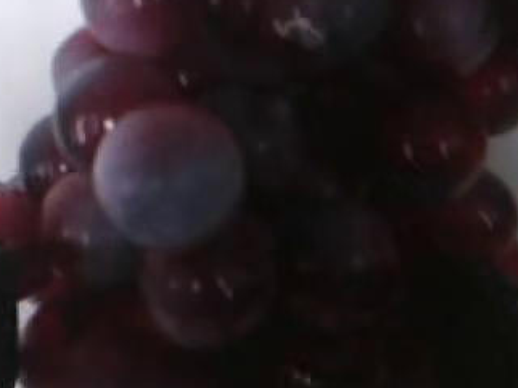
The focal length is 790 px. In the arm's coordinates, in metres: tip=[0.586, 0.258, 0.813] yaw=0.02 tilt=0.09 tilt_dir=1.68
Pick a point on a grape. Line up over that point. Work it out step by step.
Grape: pixel (304, 105)
Going straight down, the gripper lands at: (226, 312)
Error right in the picture ≈ 0.011 m
Error up in the picture ≈ 0.032 m
Picture right, in the arm's axes = (cos(yaw), sin(yaw)) = (cos(0.02), sin(0.02)) = (1.000, 0.020)
Picture up, in the arm's axes = (-sin(yaw), cos(yaw)) = (-0.020, 1.000)
Move = error right × picture right + error up × picture up = 0.011 × (1.000, 0.020) + 0.032 × (-0.020, 1.000) = (0.010, 0.032) m
New position = tip + move = (0.586, 0.258) + (0.010, 0.032) = (0.596, 0.290) m
Length of the move = √(0.010² + 0.032²) = 0.034 m
Lined up before the move (within 0.02 m)? 0.034 ≥ 0.02, so no
